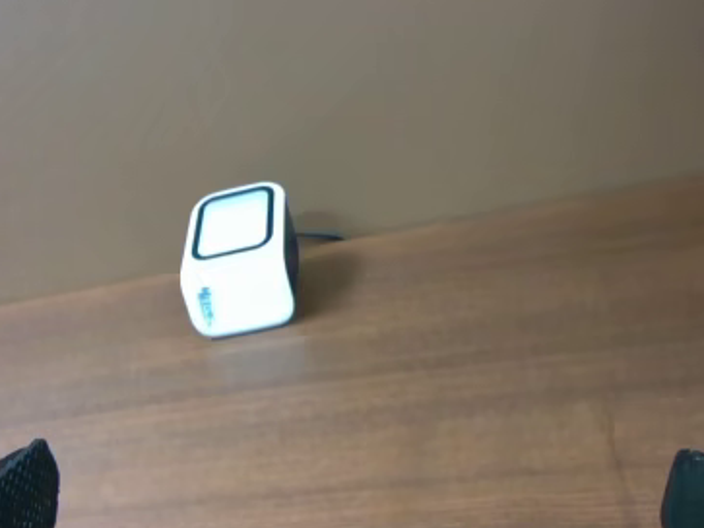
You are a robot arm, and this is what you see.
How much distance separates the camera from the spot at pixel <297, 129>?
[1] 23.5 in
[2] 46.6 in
[1]
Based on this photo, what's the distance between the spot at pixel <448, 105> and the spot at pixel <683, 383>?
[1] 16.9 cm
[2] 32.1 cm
[2]
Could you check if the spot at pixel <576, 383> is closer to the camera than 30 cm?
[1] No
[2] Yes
[1]
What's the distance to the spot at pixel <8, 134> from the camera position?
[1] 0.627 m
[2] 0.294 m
[1]
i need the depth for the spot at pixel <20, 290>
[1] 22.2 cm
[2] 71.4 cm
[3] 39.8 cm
[2]
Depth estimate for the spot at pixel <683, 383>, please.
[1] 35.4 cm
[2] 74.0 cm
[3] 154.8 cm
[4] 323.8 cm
[1]
